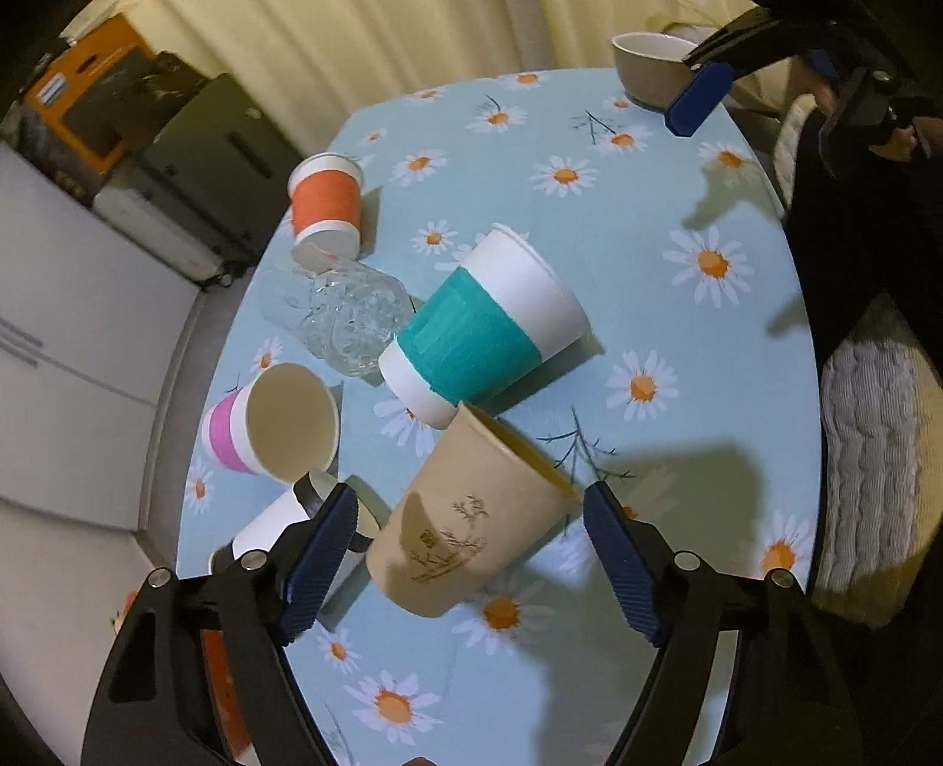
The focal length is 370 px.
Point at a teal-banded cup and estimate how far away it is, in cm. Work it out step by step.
Pixel: (502, 314)
Edge pixels: (403, 402), (551, 268)
Size in pixels = √((551 − 403)² + (402 − 268)²) = 200 px
Physical size ≈ 9.1 cm
Distance from the camera = focal length × physical size / size in pixels = 370 × 9.1 / 200 = 16.8 cm
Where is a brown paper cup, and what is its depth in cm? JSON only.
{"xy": [486, 495], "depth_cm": 12.9}
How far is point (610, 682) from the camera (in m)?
0.138
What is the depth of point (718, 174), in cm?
20.7
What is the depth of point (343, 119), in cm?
84.1
